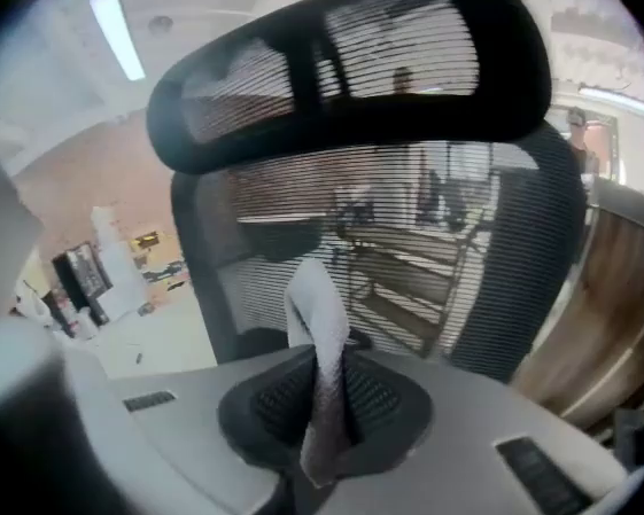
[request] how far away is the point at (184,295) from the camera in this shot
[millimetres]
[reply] 1588 mm.
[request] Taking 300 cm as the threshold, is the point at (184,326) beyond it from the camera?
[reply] No.
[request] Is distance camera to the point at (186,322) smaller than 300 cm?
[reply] Yes.
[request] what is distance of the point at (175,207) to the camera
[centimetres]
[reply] 23.1 cm.
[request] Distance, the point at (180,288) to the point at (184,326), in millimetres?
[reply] 451 mm.
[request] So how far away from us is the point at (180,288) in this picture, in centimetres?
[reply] 158.6 cm.
